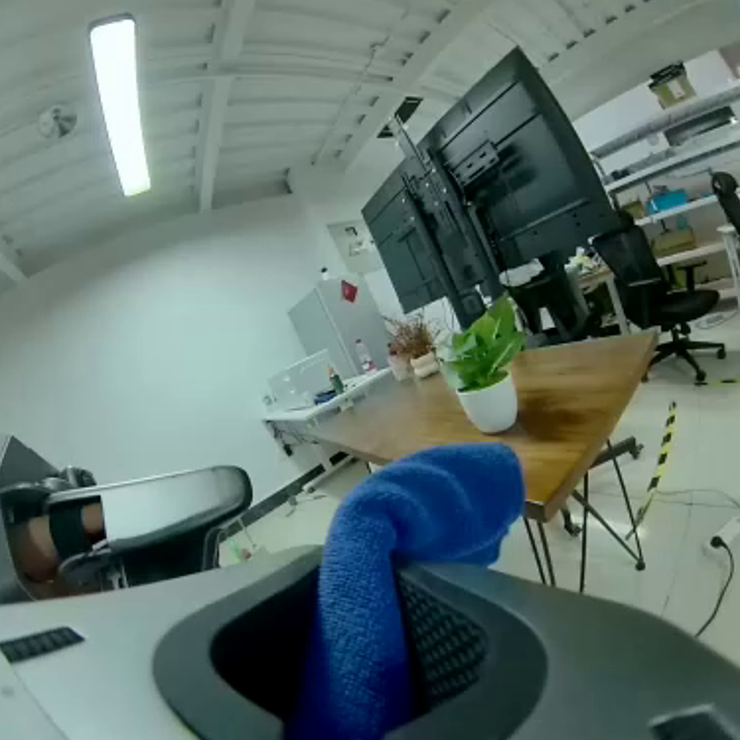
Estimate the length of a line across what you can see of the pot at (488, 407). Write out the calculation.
Physical span ≈ 8.8 cm
Opposite edges: (468, 415), (518, 396)
Span in the image = √((518 − 468)² + (415 − 396)²) = 53 px
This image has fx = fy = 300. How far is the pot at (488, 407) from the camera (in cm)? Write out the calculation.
Distance from the camera = focal length × physical span / span in the image = 300 × 8.8 / 53 = 49.8 cm
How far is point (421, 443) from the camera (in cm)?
57.8
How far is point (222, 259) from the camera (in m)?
2.246
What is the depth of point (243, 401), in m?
2.293
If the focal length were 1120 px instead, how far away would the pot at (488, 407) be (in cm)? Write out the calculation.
Distance from the camera = focal length × physical span / span in the image = 1120 × 8.8 / 53 = 186.0 cm
